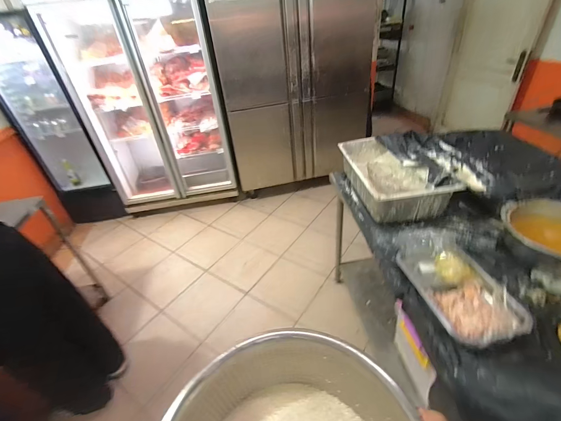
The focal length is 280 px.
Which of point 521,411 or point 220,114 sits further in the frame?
point 220,114

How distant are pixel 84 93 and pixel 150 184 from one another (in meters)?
0.850

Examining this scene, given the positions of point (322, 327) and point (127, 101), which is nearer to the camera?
point (322, 327)

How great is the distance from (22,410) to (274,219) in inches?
73.42

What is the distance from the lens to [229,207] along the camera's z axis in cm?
285.4

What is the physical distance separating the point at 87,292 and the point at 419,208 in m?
1.887

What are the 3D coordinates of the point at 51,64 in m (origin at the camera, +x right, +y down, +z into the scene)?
(-1.605, -1.022, 1.951)

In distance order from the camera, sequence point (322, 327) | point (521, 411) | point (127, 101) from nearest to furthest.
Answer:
point (521, 411) → point (322, 327) → point (127, 101)

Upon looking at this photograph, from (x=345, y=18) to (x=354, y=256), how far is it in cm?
169.3

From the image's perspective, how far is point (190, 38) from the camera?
2.086 metres

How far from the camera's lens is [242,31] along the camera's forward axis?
6.382 feet

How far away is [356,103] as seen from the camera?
7.713 feet

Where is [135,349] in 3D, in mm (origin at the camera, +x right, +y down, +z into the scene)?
(-827, 793, 1592)

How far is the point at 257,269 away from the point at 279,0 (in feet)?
6.077

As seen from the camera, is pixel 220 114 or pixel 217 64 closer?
pixel 217 64

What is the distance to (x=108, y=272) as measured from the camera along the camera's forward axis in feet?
7.450

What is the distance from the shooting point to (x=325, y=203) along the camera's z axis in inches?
101.40

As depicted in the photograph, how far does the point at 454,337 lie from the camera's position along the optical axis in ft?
2.202

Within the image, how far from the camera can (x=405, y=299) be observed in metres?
0.816

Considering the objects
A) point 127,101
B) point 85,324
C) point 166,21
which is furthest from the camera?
point 127,101

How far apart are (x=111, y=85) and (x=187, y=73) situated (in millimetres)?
582

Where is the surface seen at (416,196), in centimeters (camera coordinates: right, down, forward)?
(48.0, -4.8, 98.1)

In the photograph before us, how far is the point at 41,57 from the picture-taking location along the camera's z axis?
2056mm
